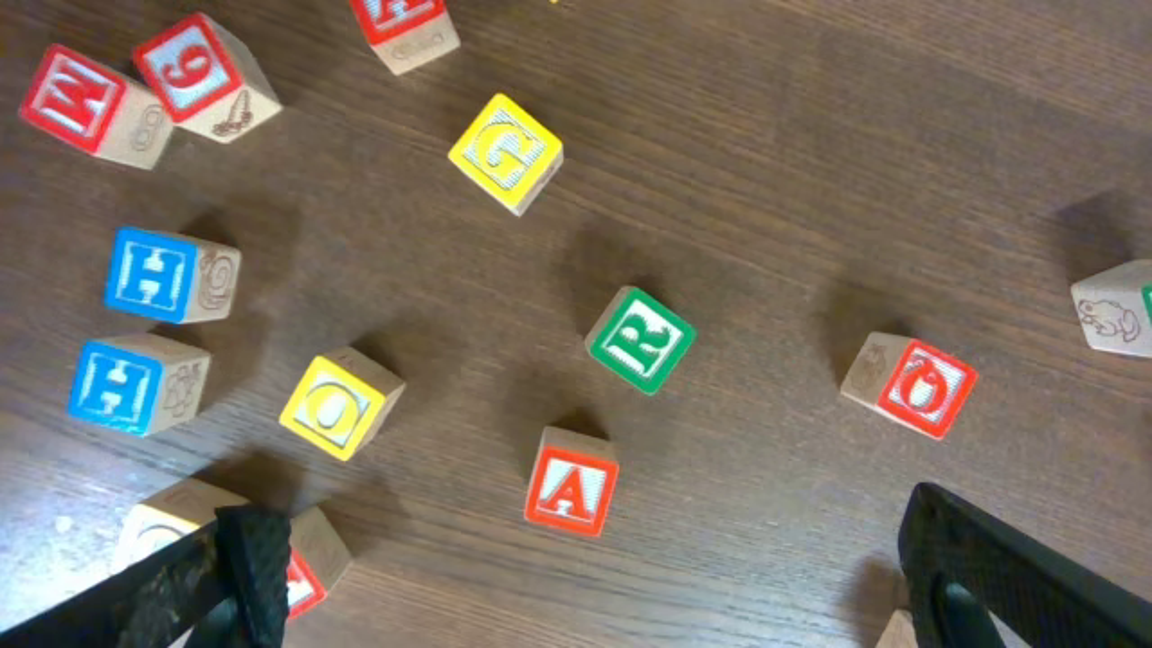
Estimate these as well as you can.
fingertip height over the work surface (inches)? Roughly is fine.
6 inches.
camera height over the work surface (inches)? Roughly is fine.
10 inches.
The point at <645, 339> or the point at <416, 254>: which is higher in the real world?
The point at <645, 339>.
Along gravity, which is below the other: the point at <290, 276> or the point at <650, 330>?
The point at <290, 276>.
